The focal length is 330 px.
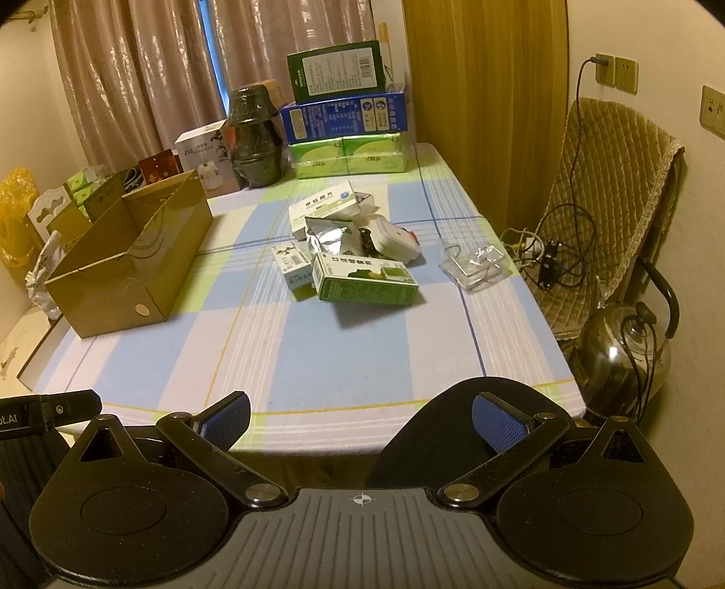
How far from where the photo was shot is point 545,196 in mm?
998

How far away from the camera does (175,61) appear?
1.193 metres

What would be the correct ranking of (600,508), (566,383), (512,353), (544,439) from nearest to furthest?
(600,508) → (544,439) → (566,383) → (512,353)

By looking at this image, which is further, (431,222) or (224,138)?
(224,138)

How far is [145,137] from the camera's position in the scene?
4.621ft

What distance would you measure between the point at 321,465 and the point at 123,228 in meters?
0.687

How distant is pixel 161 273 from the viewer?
45.7 cm

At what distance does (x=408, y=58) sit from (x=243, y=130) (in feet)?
1.550

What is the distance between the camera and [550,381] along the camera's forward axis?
0.301 metres

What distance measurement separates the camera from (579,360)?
0.597 metres

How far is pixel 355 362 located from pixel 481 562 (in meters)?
0.323

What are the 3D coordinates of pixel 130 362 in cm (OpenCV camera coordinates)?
(-33.0, 6.9, 40.1)

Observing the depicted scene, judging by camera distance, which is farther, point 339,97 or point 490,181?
point 490,181

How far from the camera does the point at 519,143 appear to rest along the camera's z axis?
87.4 cm

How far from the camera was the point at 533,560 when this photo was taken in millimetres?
36

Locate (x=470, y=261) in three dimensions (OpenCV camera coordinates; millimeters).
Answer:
(154, -74, 459)

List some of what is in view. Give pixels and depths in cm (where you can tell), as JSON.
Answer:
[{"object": "clear holder", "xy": [475, 263]}, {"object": "cardboard box", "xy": [131, 263], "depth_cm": 38.0}]

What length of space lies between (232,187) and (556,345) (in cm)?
80.1
